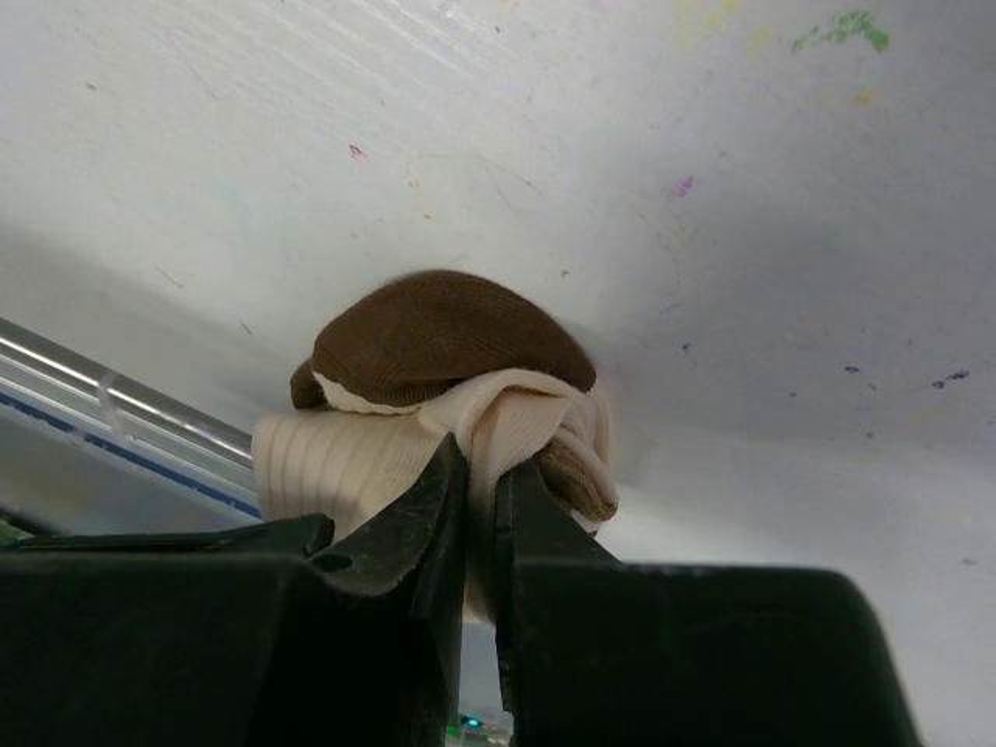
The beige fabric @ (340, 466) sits 4.2 cm from the gripper's fingertips.
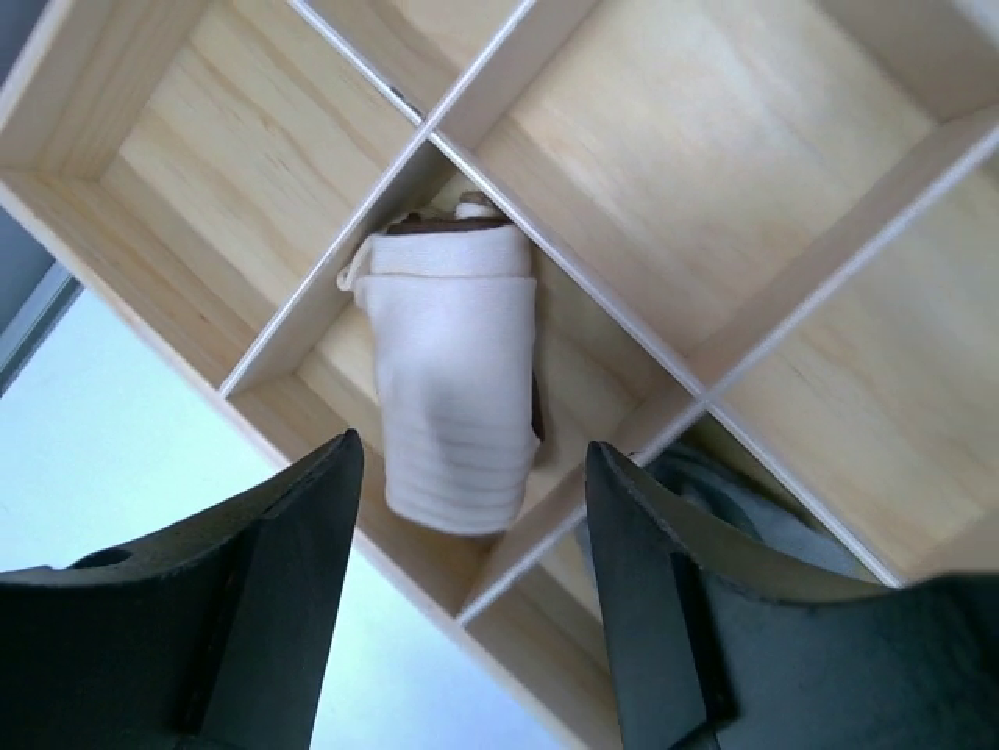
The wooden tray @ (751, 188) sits 13.1 cm from the gripper's fingertips.
